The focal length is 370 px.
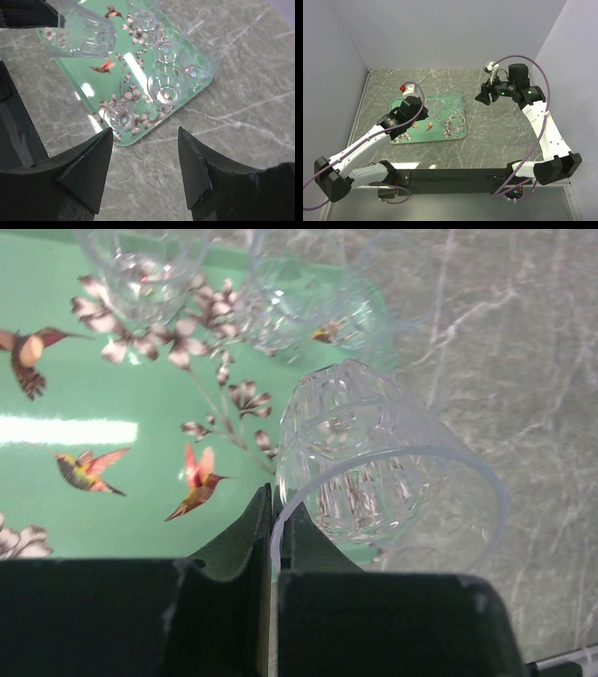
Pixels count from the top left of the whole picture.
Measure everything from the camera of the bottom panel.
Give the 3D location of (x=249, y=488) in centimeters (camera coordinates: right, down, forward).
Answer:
(-4.5, 3.0, 34.0)

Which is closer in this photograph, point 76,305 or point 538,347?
point 76,305

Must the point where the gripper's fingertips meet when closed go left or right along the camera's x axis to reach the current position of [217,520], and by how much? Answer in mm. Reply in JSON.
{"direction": "left", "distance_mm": 66}

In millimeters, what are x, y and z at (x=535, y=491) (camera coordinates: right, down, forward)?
(333, 51, 506)

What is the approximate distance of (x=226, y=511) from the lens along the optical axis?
0.331 meters

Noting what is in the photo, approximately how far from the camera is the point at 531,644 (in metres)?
0.484

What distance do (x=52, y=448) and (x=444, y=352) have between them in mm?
430

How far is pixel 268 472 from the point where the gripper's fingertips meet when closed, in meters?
0.201

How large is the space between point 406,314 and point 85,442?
368 mm

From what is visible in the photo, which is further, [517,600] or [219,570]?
[517,600]

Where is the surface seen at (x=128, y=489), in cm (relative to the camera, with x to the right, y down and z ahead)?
(-14.0, 2.8, 30.0)

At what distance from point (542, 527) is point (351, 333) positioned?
38.5cm

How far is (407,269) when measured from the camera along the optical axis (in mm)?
441

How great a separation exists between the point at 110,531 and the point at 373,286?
37.2 cm

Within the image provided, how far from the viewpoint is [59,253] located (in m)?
0.292

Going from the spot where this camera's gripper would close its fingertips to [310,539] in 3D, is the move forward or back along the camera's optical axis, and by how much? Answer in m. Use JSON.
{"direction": "back", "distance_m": 0.057}

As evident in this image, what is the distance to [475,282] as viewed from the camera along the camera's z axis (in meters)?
0.486

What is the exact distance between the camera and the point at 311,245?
15.33 inches

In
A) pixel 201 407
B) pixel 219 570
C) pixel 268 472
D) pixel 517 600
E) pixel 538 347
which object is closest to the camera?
pixel 219 570

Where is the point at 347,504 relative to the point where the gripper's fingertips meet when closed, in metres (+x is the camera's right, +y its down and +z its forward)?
(0.031, 0.007, 0.035)

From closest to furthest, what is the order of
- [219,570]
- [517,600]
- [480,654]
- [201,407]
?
[480,654], [219,570], [201,407], [517,600]

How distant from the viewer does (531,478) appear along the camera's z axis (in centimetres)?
50.5

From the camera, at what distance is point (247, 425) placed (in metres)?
0.343

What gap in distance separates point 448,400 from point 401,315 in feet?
0.392

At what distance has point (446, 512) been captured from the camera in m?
0.439

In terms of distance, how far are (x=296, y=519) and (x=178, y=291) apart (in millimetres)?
290

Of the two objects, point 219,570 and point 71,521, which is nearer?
point 219,570
